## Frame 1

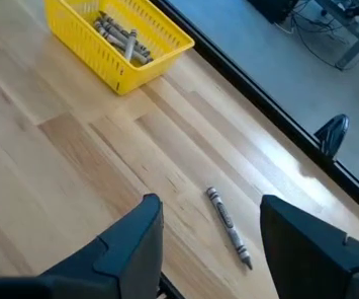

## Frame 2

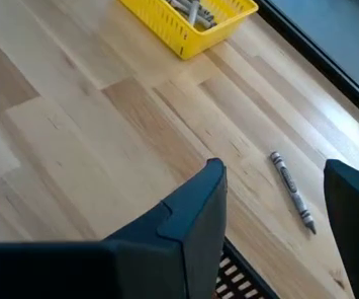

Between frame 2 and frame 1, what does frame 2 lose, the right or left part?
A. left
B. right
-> B. right
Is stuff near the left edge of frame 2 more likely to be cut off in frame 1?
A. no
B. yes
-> B. yes
